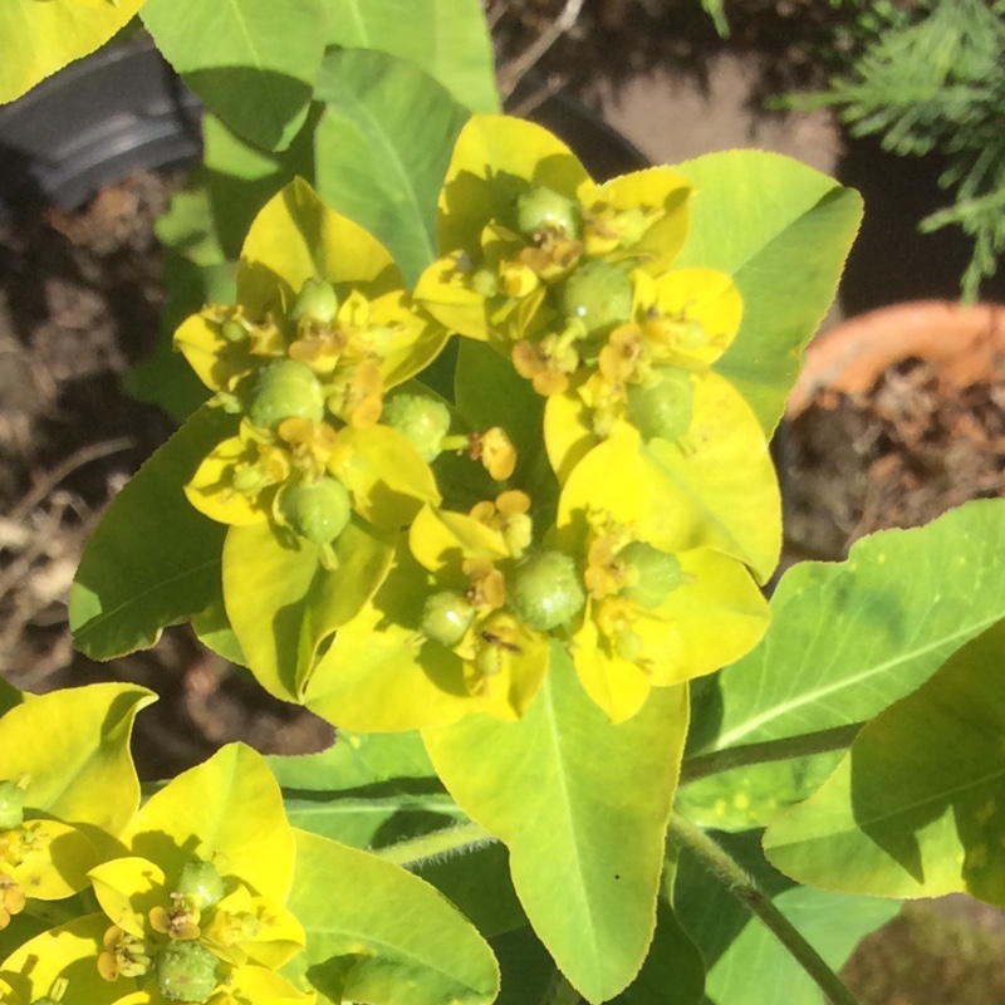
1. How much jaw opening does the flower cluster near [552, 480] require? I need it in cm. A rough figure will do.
4
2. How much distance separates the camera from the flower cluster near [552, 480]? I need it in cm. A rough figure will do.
12
